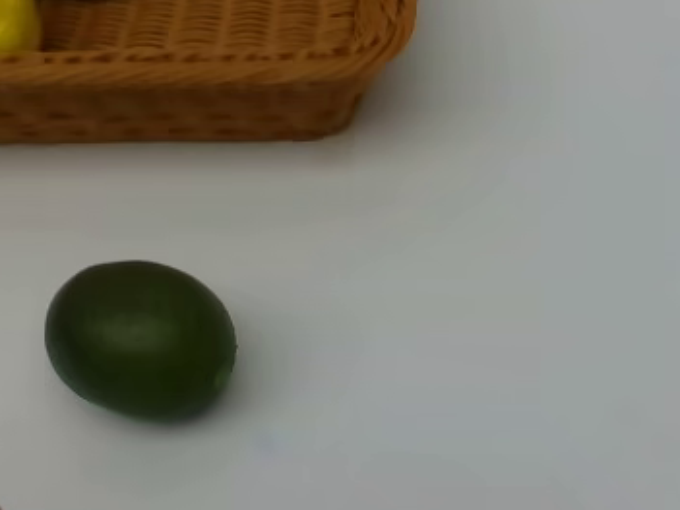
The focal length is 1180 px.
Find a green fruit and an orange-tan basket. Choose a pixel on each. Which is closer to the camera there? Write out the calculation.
Green fruit: at (138, 334), depth: about 42.7 cm
Orange-tan basket: at (272, 0), depth: about 65.2 cm
Compare the depths: 42.7 < 65.2
Answer: green fruit
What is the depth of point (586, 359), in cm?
47.7
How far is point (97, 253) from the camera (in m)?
0.52
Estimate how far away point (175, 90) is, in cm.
52.0
